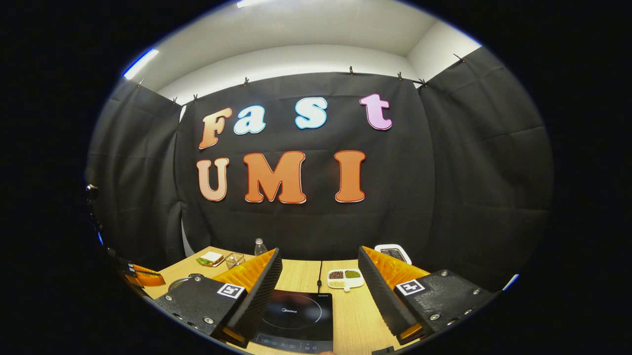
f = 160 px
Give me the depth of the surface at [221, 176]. Approximately 87.1 centimetres.
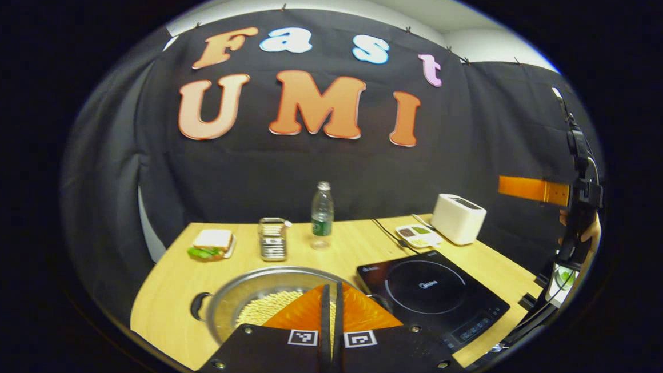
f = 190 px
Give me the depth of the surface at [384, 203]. Approximately 87.7 centimetres.
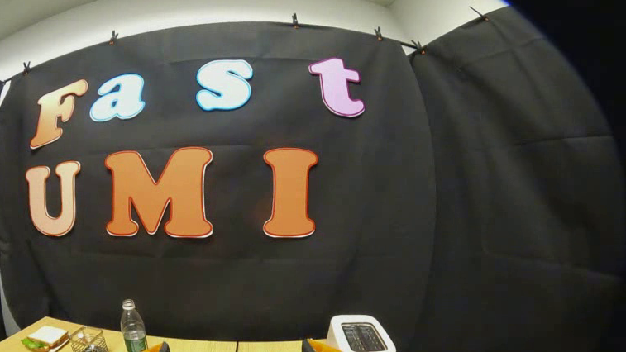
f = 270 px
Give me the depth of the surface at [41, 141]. Approximately 61.3 centimetres.
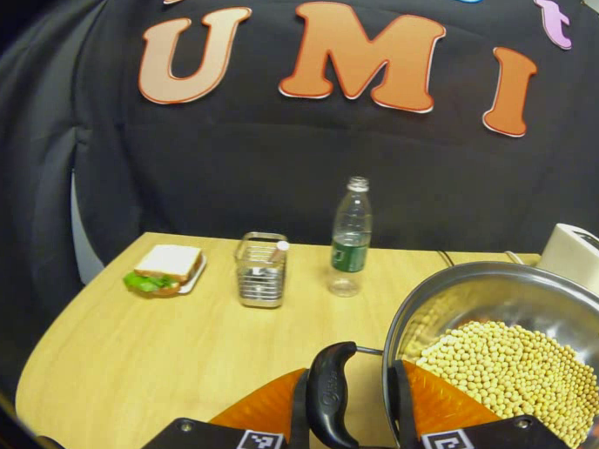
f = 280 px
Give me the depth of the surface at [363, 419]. Approximately 23.3 centimetres.
